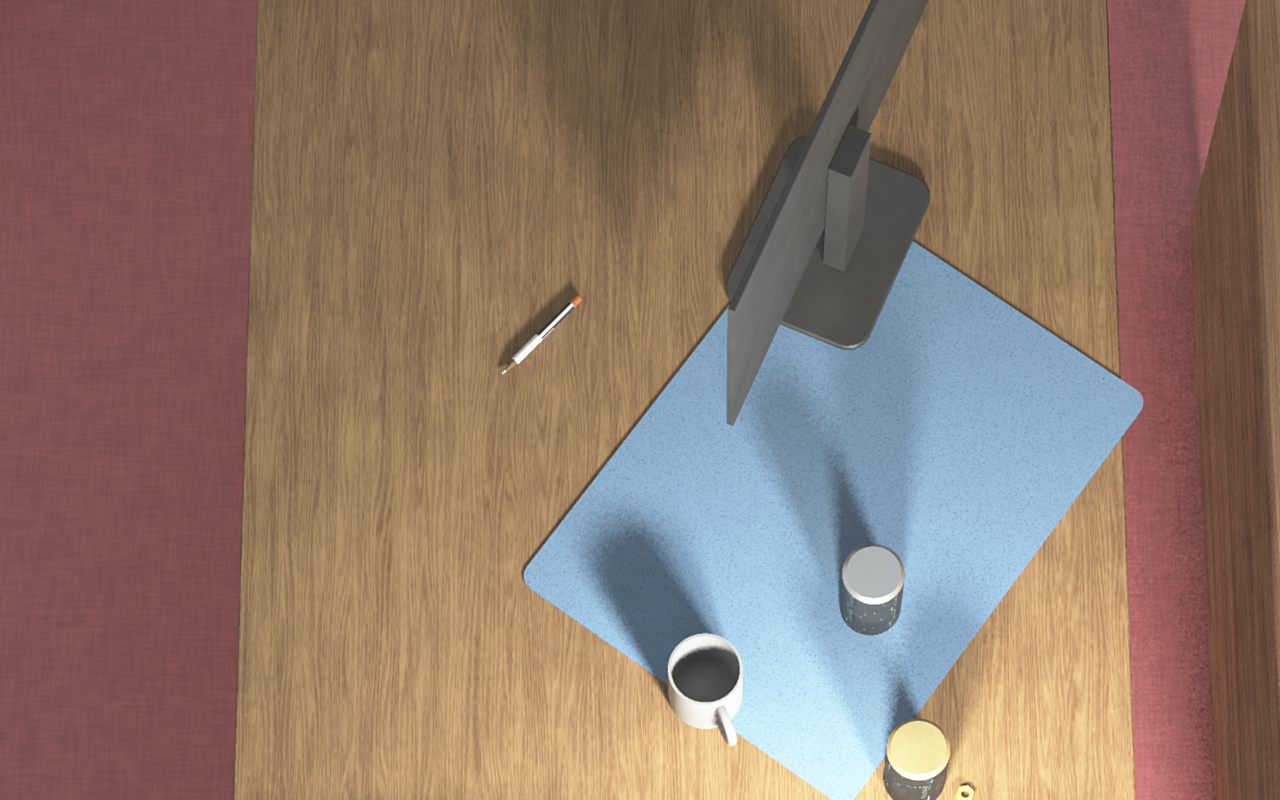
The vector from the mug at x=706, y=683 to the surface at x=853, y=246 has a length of 0.52 m.
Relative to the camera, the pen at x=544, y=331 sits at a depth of 5.34 m.
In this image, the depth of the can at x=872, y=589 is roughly 5.11 m.
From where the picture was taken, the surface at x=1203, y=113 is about 6.40 m away.
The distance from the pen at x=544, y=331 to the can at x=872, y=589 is 0.50 m.
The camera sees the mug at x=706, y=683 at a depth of 5.20 m.
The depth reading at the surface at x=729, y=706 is 5.14 m.
